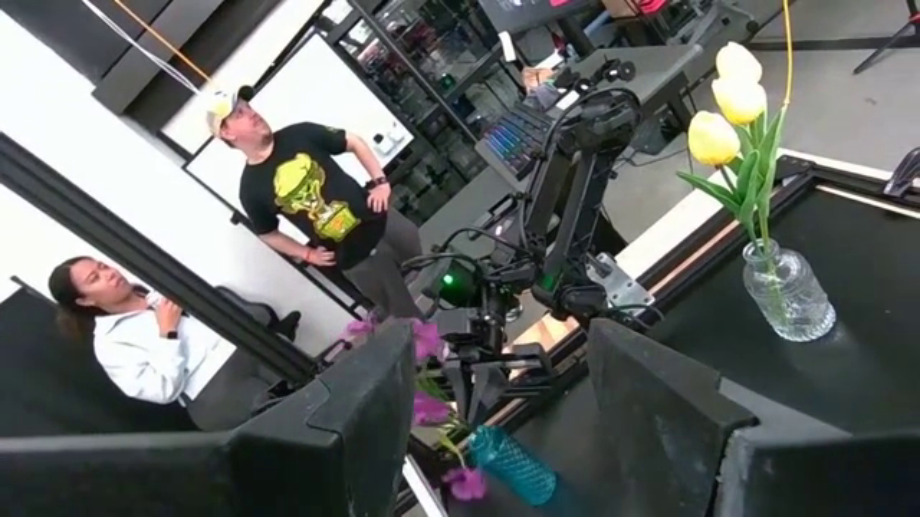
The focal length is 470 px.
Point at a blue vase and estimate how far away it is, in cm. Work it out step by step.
Position in the image: (503, 458)
Edge pixels: (500, 480), (524, 449)
Span in the image = √((524 - 500)² + (480 - 449)²) = 39 px
Actual span ≈ 4.7 cm
Depth = focal length · actual span / span in the image = 470 · 4.7 / 39 = 56.6 cm
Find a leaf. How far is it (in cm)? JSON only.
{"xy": [716, 191], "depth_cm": 42.4}
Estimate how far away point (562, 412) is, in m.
0.695
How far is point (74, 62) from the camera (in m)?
2.735
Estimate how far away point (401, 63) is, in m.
3.263
